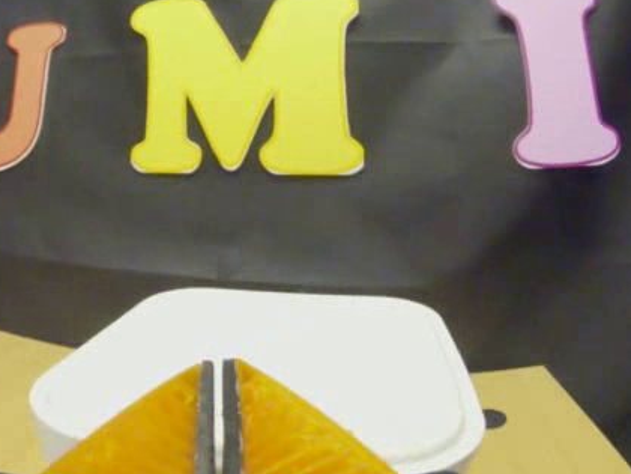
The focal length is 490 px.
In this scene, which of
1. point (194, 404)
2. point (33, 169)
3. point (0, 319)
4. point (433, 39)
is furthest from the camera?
point (0, 319)

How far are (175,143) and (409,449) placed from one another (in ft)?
1.99

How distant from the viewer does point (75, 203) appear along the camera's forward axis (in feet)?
2.27

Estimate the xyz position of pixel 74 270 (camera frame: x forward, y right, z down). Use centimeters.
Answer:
(71.0, -38.6, 7.4)

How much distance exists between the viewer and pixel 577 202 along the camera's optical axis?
2.045 feet

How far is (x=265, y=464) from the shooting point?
0.336ft

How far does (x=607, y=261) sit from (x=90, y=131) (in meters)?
0.84

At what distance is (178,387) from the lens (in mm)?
139

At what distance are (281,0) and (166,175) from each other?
341mm

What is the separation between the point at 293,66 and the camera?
24.76 inches

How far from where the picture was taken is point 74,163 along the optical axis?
2.231ft

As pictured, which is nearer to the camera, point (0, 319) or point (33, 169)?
point (33, 169)

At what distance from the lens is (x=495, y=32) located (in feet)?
1.93

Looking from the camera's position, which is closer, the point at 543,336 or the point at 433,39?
the point at 433,39

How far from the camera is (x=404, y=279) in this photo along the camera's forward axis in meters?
0.68

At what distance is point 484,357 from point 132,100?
2.352ft

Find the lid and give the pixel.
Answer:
(310, 348)

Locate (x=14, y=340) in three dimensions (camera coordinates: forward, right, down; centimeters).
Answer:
(72.9, -52.6, 24.1)
